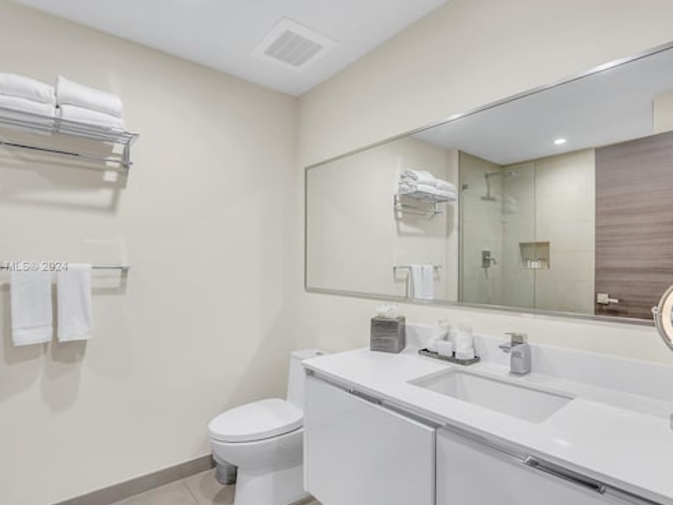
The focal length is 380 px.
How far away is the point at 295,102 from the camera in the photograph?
2692mm

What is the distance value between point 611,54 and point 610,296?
0.78 metres

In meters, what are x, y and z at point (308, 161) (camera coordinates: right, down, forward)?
(-0.19, -0.60, 2.57)

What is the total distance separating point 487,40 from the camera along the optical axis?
5.24ft

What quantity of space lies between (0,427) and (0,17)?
1.81 m

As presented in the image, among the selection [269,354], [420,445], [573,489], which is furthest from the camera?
[269,354]

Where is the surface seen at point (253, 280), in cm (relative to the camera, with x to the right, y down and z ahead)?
(-53, 18, 244)

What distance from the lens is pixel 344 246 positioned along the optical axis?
7.49 ft

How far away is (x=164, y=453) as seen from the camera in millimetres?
2060

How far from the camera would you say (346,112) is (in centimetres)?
229

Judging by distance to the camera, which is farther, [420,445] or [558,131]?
[558,131]

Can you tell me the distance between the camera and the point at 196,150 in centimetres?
222

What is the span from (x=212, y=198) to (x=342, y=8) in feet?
3.96

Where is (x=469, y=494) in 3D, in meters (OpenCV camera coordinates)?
(0.34, 0.61, 0.94)

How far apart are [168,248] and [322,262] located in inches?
35.8

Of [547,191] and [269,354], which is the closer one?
[547,191]

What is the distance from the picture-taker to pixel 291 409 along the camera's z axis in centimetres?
201

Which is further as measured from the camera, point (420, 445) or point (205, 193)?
point (205, 193)

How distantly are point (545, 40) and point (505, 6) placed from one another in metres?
0.25

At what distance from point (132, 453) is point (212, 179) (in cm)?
157

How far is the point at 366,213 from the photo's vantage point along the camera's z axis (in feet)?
7.08

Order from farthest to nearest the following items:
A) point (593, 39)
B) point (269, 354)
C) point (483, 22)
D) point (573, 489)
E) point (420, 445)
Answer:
point (269, 354) → point (483, 22) → point (593, 39) → point (420, 445) → point (573, 489)

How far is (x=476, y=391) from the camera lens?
1.41 m
